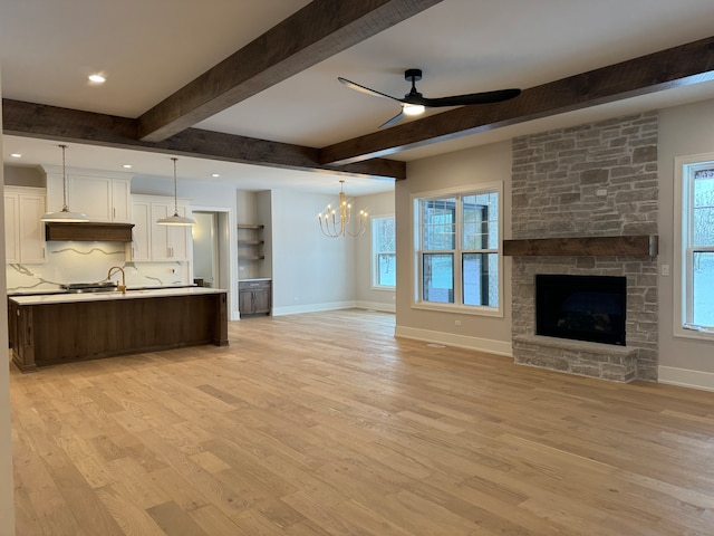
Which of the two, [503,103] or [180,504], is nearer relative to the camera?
[180,504]

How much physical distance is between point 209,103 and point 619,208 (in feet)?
14.5

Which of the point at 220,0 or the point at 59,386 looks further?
the point at 59,386

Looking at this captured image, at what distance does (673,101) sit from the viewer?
480 centimetres

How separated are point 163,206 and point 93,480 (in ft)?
23.0

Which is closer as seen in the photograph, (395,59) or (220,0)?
(220,0)

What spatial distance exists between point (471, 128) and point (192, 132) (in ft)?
10.4

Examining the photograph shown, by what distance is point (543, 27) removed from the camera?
10.6 feet

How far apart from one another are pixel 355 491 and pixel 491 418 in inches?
65.0

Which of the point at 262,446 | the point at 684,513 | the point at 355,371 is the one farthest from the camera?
the point at 355,371

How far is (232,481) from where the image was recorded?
2967 mm

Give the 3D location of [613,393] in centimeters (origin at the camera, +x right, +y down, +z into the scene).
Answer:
(247, 121, 470)

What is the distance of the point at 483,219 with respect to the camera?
691 cm

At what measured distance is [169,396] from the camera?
4723mm

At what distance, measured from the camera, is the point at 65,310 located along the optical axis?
20.6 feet

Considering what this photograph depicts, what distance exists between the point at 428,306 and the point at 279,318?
4022 millimetres

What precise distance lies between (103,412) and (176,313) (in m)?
3.07

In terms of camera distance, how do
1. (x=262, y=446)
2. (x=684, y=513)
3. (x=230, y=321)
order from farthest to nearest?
(x=230, y=321)
(x=262, y=446)
(x=684, y=513)

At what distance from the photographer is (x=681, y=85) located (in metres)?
3.76

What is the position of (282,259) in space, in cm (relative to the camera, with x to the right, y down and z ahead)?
(-169, -19, 1111)

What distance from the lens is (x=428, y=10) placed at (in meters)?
3.00

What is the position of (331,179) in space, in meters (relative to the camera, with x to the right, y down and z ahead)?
(-0.48, -1.71, 9.41)

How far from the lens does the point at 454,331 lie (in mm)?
7176
